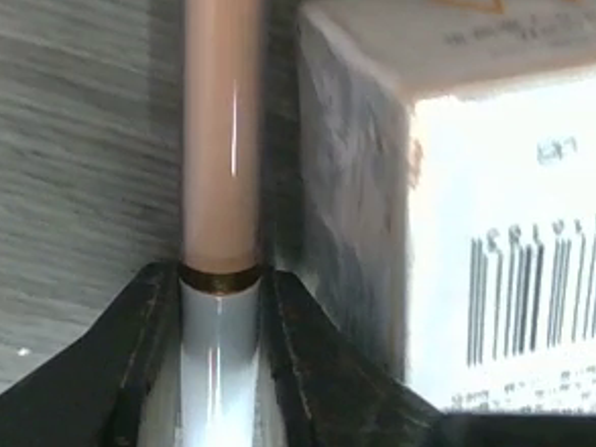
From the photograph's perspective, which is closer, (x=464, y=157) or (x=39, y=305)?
(x=464, y=157)

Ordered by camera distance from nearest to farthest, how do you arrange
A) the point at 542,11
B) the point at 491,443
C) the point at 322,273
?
the point at 491,443, the point at 542,11, the point at 322,273

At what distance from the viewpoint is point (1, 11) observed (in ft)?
0.399

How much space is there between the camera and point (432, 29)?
114 millimetres

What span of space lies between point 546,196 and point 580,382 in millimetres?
29

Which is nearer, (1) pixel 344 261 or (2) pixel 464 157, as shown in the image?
(2) pixel 464 157

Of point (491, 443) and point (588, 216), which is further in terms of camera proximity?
point (588, 216)

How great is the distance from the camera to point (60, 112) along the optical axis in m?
0.131

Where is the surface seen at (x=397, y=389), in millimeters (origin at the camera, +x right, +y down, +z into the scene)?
(10, 17, 94)

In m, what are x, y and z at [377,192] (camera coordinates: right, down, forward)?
(0.009, -0.004, 0.106)

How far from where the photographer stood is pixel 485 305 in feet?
0.352

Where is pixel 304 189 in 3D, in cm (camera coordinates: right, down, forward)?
(0.1, -0.6, 14.4)

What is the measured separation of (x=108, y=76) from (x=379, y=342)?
5.6 centimetres

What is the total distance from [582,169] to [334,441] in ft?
0.150

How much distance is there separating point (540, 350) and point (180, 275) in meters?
0.055

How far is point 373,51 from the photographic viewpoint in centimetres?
10.7

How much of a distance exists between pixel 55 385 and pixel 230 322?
48mm

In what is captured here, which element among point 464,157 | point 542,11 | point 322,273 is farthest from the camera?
point 322,273

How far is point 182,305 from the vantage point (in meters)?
0.137

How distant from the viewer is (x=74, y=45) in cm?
12.7

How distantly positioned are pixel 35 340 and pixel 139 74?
0.165 feet

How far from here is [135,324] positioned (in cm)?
11.3

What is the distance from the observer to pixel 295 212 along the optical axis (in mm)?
148
